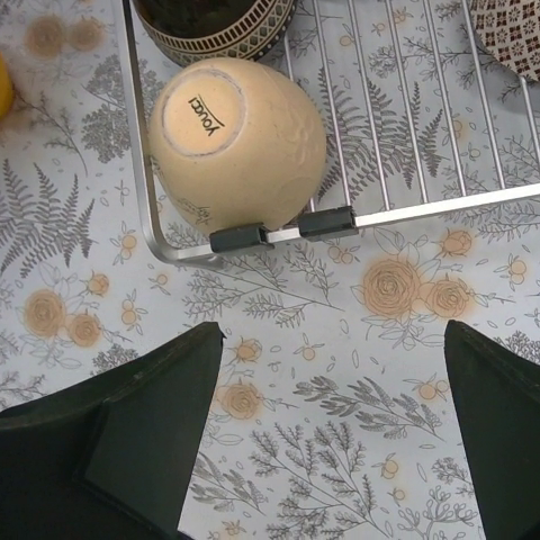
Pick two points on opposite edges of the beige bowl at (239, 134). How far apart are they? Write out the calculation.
True size ≈ 10.0 cm
Edge pixels: (151, 150), (325, 138)
Size in the image = √((325 − 151)² + (150 − 138)²) = 174 px
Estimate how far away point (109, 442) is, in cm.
7.7
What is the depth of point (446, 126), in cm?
31.4
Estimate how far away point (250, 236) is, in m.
0.246
